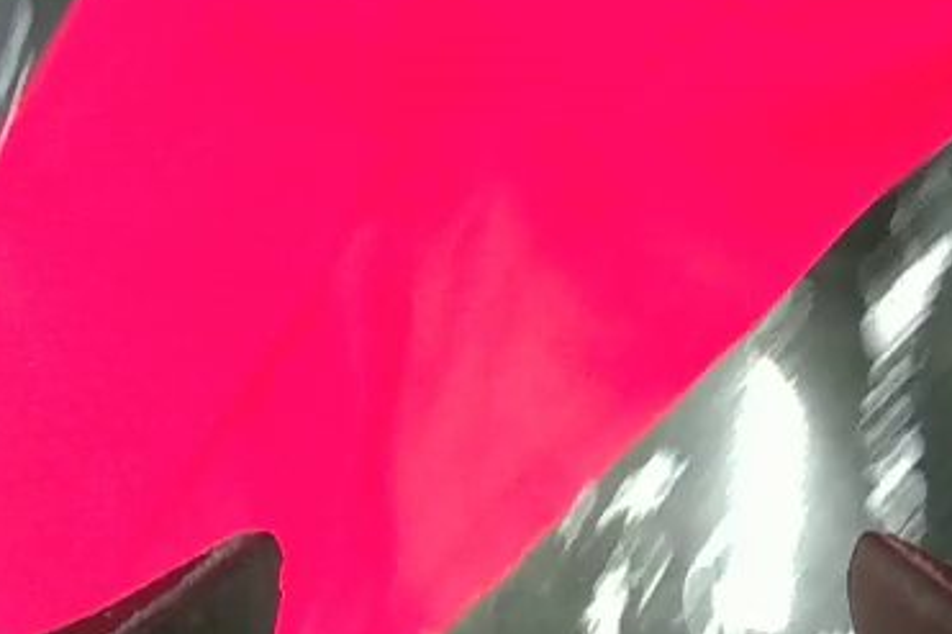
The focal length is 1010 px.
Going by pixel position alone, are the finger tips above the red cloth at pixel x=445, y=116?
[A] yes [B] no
[B] no

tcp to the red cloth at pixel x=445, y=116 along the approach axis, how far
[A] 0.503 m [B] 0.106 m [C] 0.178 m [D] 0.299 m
[C] 0.178 m

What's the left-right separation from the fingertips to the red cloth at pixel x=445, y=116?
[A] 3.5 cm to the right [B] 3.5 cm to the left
[B] 3.5 cm to the left

